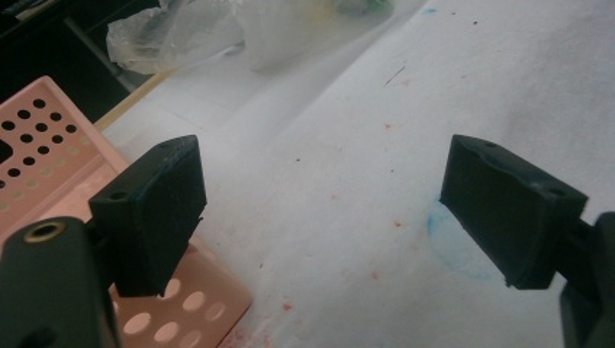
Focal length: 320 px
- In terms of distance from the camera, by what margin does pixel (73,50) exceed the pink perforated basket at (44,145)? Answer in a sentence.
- The additional distance from the camera to pixel (73,50), beyond the pink perforated basket at (44,145), is 1019 millimeters.
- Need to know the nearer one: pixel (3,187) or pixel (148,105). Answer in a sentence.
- Between pixel (3,187) and pixel (148,105), the one that comes first in depth is pixel (3,187).
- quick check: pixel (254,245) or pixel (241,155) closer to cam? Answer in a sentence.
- Pixel (254,245) and pixel (241,155) differ in depth, and the closer of them is pixel (254,245).
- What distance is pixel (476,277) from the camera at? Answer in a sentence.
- The depth at pixel (476,277) is 132 millimeters.
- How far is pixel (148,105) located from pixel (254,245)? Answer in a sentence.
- Measured point to point, pixel (148,105) and pixel (254,245) are 269 millimeters apart.
